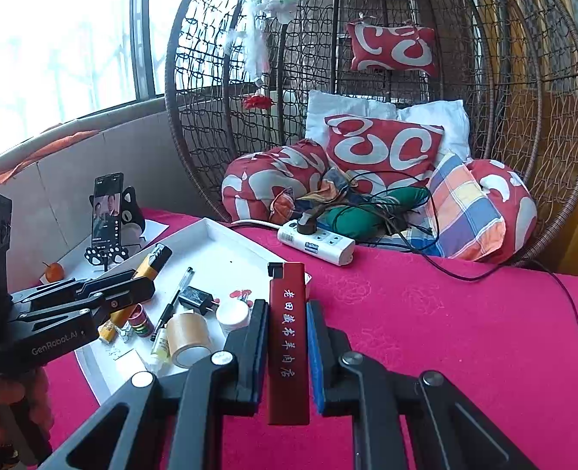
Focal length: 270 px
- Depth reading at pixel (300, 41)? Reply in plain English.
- Looks like 0.750 m.
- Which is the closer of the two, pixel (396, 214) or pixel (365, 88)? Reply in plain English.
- Looks like pixel (396, 214).
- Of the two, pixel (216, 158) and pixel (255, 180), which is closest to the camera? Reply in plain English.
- Pixel (255, 180).
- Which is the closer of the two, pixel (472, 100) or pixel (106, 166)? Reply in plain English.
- Pixel (106, 166) is the nearer one.
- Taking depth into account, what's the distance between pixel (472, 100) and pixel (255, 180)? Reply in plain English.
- Approximately 0.760 m.
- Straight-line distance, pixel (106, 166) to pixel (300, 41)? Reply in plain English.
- Close to 0.740 m.
